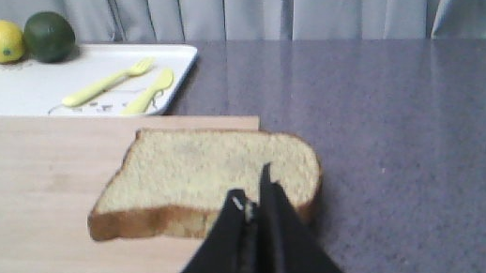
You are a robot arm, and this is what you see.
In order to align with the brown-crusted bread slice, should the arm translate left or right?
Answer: left
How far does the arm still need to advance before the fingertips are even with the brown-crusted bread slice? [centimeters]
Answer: 16.3 cm
